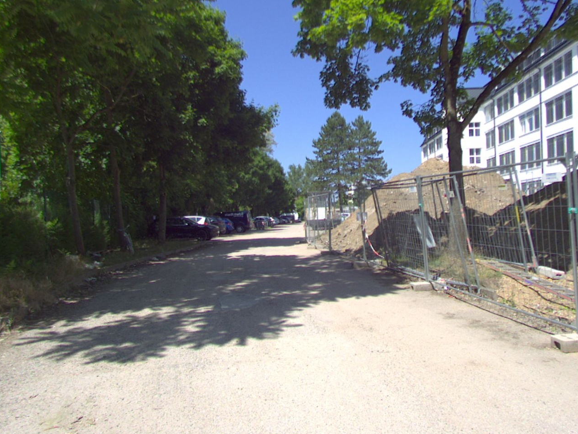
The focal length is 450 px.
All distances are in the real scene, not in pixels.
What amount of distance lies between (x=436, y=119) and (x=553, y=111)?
41785mm

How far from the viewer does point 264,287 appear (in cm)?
903

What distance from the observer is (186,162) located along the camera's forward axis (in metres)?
19.7

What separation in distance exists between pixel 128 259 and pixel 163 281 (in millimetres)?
4352

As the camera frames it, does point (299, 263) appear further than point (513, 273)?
Yes

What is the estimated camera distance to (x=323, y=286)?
8886 mm

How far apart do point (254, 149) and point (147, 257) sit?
32.4 feet

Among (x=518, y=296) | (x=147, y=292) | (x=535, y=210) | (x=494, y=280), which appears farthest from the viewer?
(x=535, y=210)

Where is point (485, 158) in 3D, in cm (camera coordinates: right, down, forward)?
(2945, -854, 6682)

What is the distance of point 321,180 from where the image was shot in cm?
7675

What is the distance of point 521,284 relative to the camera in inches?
293

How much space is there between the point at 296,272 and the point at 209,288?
2.59 m

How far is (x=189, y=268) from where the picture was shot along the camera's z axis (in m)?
12.7

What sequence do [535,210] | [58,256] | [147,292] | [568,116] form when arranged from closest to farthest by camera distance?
[147,292]
[535,210]
[58,256]
[568,116]

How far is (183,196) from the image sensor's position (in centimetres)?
3339

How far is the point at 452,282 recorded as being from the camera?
7.69 m

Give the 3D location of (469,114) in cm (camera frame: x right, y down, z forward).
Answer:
(383, -212, 949)

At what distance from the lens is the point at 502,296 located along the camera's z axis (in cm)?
691

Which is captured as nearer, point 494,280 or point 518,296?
point 518,296

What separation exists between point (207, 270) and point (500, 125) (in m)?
59.2

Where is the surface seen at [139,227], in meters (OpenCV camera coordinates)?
(-9.56, 0.69, 29.45)

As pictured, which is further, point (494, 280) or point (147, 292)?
point (147, 292)

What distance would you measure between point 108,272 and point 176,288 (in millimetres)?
3717
